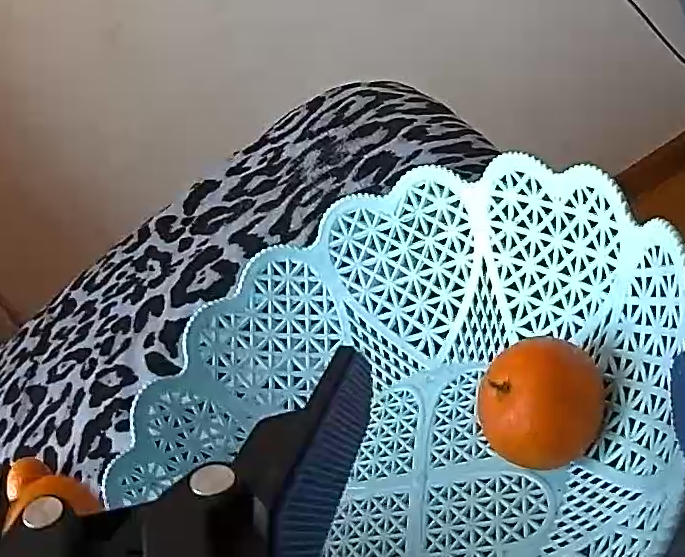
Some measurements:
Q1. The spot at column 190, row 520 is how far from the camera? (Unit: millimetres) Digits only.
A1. 78

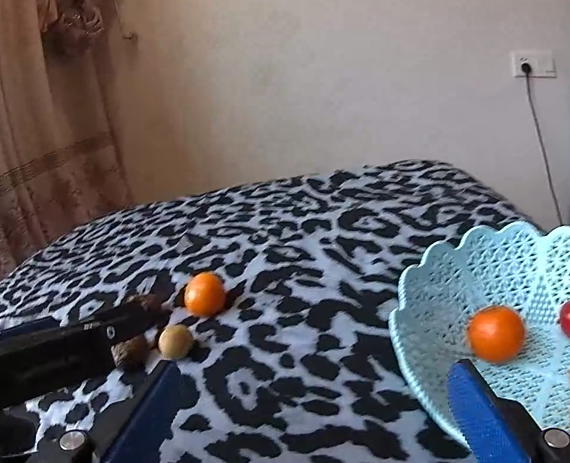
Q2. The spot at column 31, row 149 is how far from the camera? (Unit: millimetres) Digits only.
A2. 879

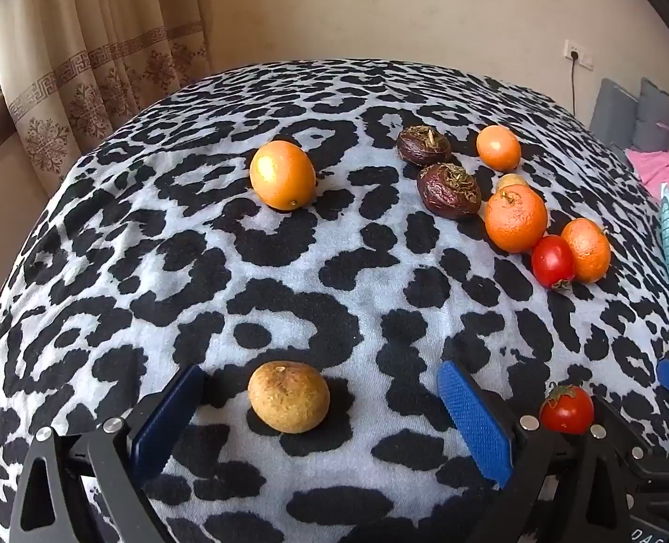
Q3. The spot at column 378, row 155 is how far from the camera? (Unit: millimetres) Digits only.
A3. 200

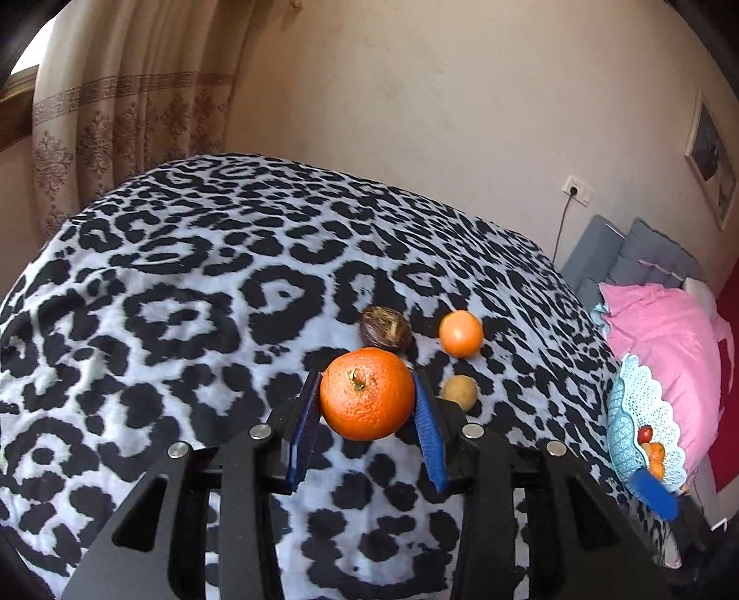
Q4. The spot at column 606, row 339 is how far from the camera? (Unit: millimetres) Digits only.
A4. 898

